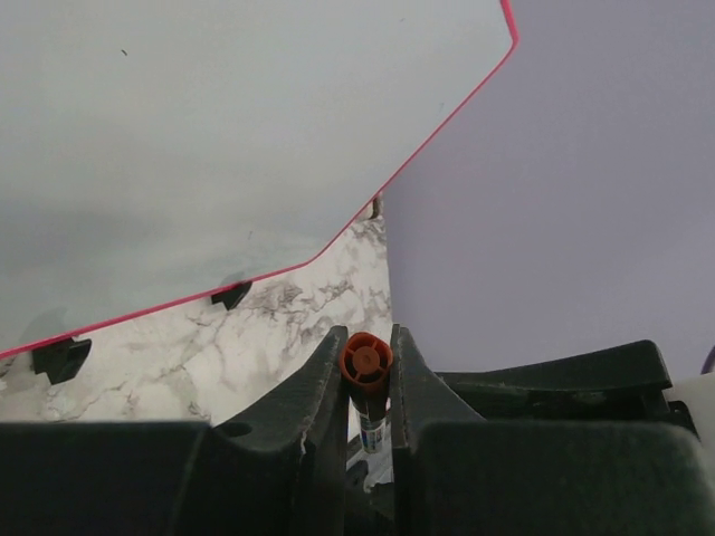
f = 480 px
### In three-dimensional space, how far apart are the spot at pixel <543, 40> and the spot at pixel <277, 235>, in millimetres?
The estimated distance from the spot at pixel <277, 235> to the spot at pixel <543, 40> is 623 millimetres.

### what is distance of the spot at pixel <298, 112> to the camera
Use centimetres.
From where the picture was taken, the spot at pixel <298, 112> is about 25.8 centimetres away.

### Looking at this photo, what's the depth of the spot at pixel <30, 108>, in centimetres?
Measured from the camera, the spot at pixel <30, 108> is 14.8 centimetres away.

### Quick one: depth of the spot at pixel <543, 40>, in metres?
From where the picture was taken, the spot at pixel <543, 40> is about 0.761 metres away.

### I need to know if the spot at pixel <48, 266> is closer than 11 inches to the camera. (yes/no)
Yes.

